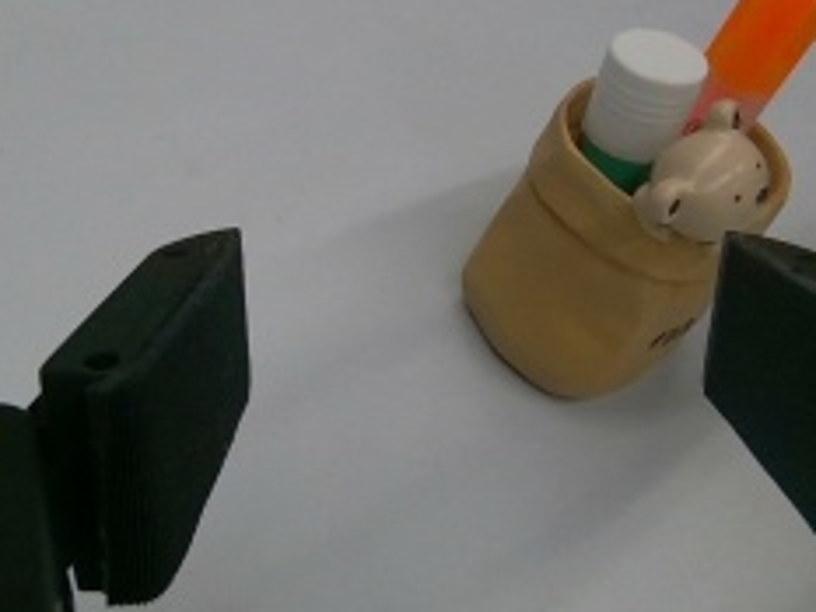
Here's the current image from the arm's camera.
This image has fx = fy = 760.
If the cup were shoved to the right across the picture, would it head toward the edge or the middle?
the edge
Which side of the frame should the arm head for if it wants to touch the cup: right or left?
right
